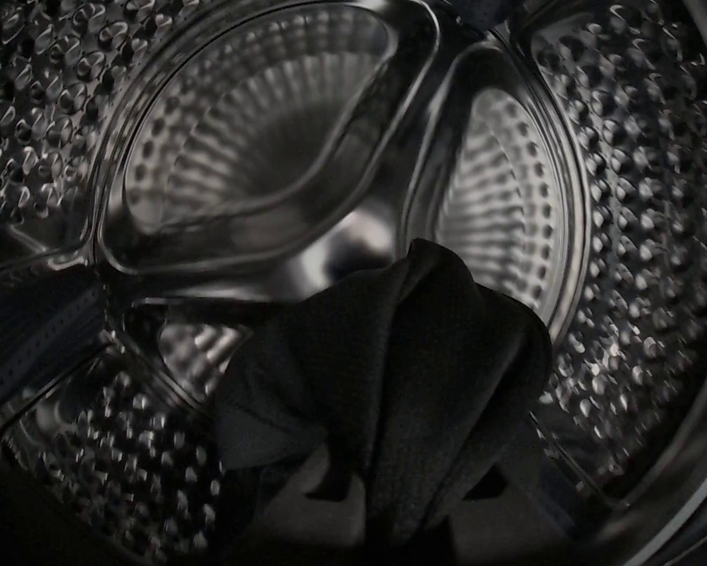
how much farther point (581, 204) is than point (592, 131) (mm) = 49
point (633, 151) z-depth (mm) = 143
sensor-to-point (194, 308) distance (mm) = 249
viewer distance to point (175, 234) (mm) = 227
range to point (500, 36) (mm) = 176
